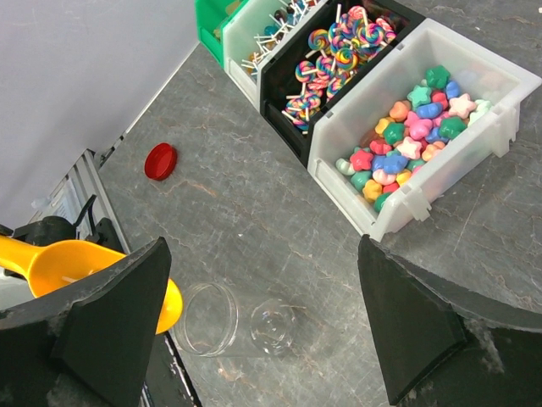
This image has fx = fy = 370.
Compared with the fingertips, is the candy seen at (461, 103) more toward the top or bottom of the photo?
top
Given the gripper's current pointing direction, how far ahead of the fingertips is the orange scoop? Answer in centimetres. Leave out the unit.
6.4
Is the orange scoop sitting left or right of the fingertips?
left
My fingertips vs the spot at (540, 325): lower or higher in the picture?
higher
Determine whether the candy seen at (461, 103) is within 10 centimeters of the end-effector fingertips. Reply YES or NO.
NO
